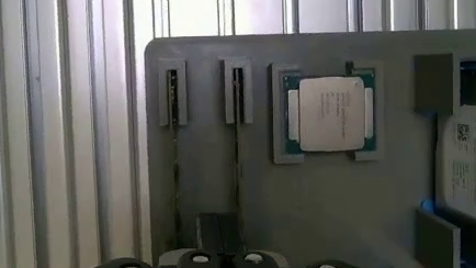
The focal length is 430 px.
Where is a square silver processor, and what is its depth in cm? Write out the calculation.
Location: (332, 102)
Endpoints: (332, 77), (332, 151)
Span in the image = 151 - 77 = 74 px
True span ≈ 4.2 cm
Depth = focal length × true span / span in the image = 430 × 4.2 / 74 = 24.4 cm
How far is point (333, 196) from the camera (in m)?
0.261
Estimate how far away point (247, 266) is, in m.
0.106
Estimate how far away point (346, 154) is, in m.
0.260
